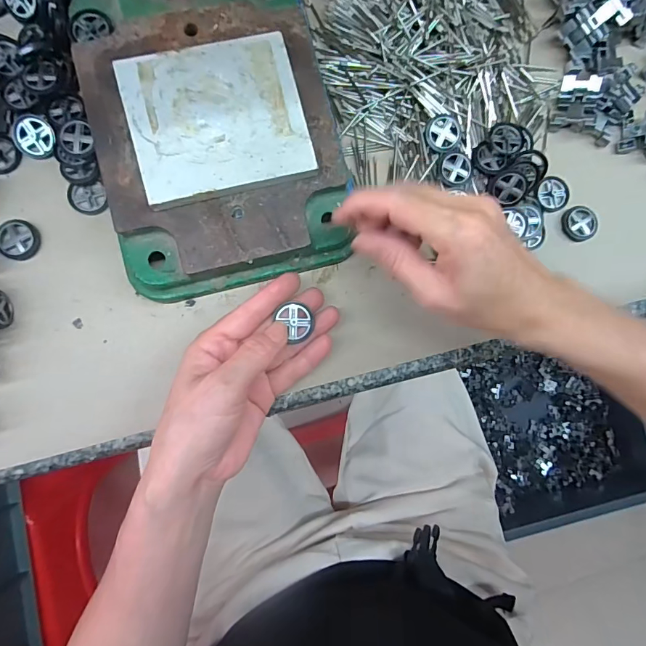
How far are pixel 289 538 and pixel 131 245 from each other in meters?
0.330

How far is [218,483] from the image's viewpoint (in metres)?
0.249

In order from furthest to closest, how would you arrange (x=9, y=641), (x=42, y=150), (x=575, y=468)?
1. (x=575, y=468)
2. (x=9, y=641)
3. (x=42, y=150)

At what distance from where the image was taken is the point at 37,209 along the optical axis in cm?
29.2

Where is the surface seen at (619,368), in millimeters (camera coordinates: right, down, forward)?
(164, 25, 228)

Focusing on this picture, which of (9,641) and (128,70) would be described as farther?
(9,641)

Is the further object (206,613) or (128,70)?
(206,613)

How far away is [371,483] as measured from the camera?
19.27 inches

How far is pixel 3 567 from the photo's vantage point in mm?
462

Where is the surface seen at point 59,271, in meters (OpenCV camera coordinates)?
(-0.186, -0.037, 0.291)

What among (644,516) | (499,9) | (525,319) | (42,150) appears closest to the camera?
(525,319)

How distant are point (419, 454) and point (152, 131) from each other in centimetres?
41.1

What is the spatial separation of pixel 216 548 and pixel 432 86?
1.474 ft

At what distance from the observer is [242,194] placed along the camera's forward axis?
266mm

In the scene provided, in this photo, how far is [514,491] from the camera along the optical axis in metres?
0.867

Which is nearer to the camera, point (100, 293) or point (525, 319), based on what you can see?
point (525, 319)

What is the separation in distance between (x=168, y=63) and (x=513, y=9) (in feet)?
0.920

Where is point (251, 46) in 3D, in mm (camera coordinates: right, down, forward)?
(-45, -175, 260)

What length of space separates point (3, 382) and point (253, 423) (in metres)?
0.177

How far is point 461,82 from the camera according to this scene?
317 mm

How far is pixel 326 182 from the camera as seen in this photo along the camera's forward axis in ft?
0.896

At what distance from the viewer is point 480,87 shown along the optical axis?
1.047 ft

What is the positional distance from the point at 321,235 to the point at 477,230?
0.373 ft
